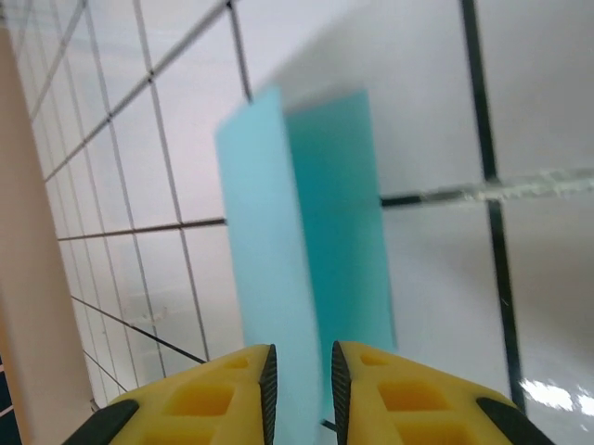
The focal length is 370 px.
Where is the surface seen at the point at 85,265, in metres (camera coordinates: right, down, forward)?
(-0.291, 0.054, 0.502)

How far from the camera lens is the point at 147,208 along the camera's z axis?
28.8 cm

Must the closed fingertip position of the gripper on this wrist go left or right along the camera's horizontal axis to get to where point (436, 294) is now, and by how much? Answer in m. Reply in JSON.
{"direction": "right", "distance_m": 0.043}

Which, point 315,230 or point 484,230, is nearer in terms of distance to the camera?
point 484,230

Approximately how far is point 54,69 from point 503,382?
0.53 m

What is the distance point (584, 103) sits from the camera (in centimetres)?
8.1

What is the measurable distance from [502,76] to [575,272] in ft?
0.17

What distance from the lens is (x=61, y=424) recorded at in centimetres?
65.3

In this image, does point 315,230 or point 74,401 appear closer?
point 315,230

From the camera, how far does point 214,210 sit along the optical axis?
0.692 ft

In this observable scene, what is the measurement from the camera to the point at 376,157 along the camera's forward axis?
0.12m

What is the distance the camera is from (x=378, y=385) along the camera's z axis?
0.223ft

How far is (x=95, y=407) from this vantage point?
2.212ft

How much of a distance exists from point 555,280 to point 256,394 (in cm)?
7.8

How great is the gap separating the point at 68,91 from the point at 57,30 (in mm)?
61

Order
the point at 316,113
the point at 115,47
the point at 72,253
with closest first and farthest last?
1. the point at 316,113
2. the point at 115,47
3. the point at 72,253

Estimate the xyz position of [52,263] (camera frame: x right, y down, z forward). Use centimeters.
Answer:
(-43.5, 6.6, 64.7)

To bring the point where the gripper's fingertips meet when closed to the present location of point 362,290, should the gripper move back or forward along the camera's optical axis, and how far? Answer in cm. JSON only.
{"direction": "forward", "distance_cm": 4.7}

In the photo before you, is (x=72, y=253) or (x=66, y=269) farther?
(x=66, y=269)

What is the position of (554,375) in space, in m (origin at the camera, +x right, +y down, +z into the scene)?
(0.068, 0.039, 0.096)

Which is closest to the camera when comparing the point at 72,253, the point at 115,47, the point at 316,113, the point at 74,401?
the point at 316,113

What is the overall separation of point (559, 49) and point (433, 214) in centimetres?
5.0

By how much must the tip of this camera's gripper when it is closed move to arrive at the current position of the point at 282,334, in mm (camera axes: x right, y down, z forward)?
(-9, 20, 91)

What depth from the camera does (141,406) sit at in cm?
6.2

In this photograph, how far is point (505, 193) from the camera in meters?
0.10

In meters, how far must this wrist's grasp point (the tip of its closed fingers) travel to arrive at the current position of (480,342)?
0.06
